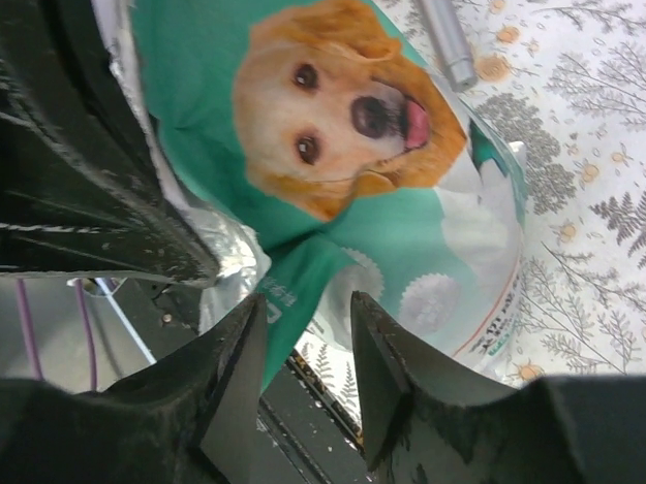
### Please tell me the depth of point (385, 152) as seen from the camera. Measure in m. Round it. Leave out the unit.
0.21

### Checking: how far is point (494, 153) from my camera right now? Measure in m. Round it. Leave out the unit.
0.26

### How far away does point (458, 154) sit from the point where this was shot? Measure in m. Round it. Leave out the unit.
0.24

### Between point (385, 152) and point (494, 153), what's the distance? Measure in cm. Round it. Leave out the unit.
9

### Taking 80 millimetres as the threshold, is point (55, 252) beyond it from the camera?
Yep.

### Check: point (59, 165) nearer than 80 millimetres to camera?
Nope.

